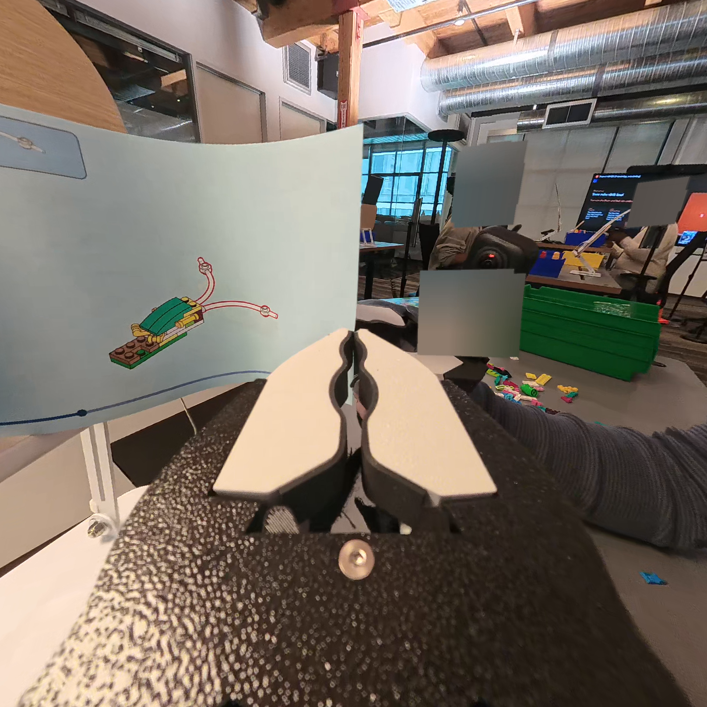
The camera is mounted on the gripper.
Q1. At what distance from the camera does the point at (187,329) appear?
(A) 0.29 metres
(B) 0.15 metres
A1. B

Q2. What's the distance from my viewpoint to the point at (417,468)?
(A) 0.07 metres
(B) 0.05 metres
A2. A

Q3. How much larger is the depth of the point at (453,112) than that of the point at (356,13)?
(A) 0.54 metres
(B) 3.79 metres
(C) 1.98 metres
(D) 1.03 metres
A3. C

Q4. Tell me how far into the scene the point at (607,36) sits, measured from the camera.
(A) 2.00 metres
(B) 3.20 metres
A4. B

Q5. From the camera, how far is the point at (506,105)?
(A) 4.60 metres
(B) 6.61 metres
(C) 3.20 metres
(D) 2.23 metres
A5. A

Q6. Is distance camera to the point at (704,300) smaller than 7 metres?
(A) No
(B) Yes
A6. B

